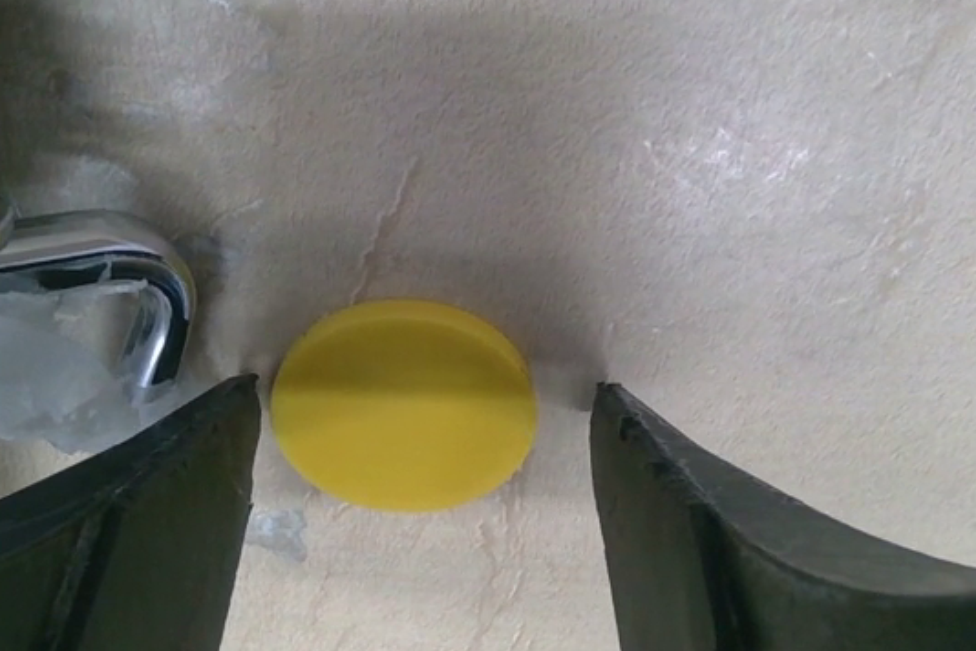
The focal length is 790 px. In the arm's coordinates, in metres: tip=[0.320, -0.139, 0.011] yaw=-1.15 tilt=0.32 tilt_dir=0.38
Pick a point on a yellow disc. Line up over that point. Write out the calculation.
Yellow disc: pixel (404, 397)
Where the gripper would land: (425, 395)
Error right in the picture ≈ -0.004 m
Error up in the picture ≈ 0.003 m
Picture right, in the arm's axes = (cos(yaw), sin(yaw)) = (cos(-1.15), sin(-1.15)) = (0.408, -0.913)
Picture up, in the arm's axes = (-sin(yaw), cos(yaw)) = (0.913, 0.408)
Move = error right · picture right + error up · picture up = -0.004 · (0.408, -0.913) + 0.003 · (0.913, 0.408) = (0.001, 0.005) m
New position = tip + move = (0.320, -0.139) + (0.001, 0.005) = (0.321, -0.134) m
Distance to move = √(0.001² + 0.005²) = 0.005 m
Lined up already (within 0.02 m)? 0.005 < 0.02, so yes
